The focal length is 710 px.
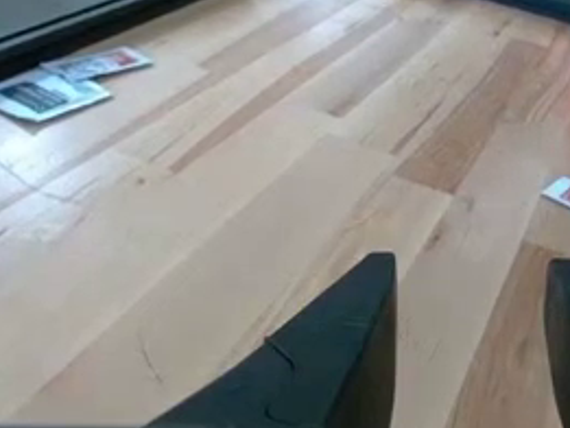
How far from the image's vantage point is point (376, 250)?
0.350 meters

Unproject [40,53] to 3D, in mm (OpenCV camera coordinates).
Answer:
(-154, -104, 486)

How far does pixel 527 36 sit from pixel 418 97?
20.1 cm

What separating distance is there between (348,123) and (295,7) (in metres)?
0.210

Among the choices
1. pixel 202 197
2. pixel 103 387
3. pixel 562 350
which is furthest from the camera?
pixel 202 197

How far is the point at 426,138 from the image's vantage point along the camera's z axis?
17.50 inches

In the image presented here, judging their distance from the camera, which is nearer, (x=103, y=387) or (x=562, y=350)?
(x=562, y=350)

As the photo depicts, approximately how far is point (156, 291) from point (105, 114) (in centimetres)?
16.1

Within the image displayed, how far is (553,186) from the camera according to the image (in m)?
0.407

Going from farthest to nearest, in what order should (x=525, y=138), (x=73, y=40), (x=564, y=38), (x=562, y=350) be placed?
(x=564, y=38) → (x=73, y=40) → (x=525, y=138) → (x=562, y=350)

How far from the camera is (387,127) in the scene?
455mm

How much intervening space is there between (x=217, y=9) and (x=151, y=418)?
407 mm

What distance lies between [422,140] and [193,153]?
0.140 m

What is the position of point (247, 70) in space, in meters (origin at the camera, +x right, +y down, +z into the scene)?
(-0.024, -0.101, 0.506)

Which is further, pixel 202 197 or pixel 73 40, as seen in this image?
pixel 73 40

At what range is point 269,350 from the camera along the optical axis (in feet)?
0.248

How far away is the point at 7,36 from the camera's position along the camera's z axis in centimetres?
48.5

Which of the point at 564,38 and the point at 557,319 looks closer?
the point at 557,319

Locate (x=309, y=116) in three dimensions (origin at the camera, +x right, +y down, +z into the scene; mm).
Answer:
(17, -63, 458)

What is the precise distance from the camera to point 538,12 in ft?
2.258

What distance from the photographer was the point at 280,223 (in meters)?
0.364

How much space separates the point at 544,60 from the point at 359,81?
0.611ft

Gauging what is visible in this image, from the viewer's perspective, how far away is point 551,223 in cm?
37.6
